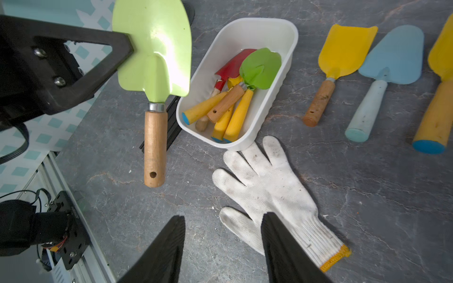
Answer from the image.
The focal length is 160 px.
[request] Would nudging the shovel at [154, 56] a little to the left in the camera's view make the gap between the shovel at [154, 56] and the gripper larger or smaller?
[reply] larger
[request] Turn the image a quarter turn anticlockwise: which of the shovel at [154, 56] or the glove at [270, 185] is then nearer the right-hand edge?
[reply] the glove
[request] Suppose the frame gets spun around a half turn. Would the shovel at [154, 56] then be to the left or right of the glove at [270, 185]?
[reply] right
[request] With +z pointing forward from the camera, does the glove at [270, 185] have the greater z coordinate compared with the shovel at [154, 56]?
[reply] yes
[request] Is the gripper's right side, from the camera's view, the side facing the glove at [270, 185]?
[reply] yes
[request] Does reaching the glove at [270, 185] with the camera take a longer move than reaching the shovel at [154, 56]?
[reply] yes
